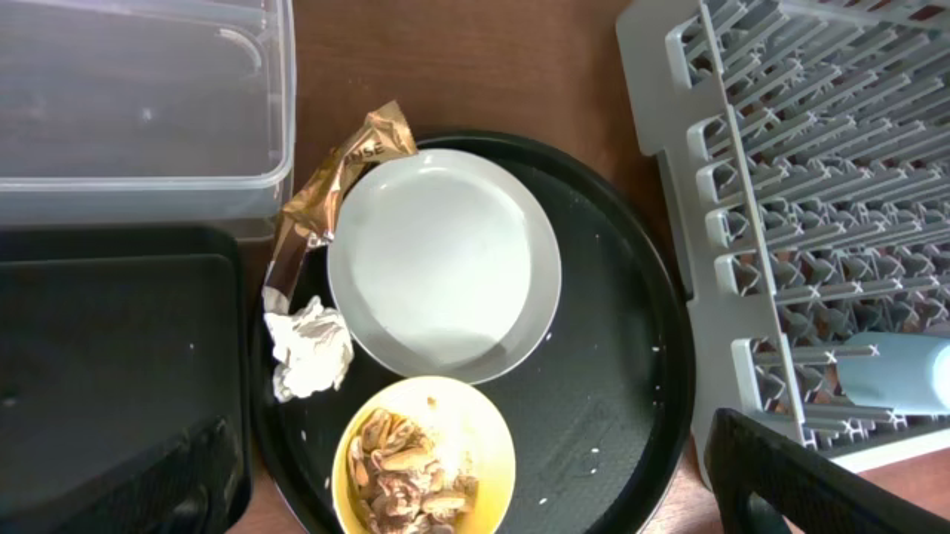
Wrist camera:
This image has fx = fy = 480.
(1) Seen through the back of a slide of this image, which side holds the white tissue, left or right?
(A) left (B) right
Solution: B
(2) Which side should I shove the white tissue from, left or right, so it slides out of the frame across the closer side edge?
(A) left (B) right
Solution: B
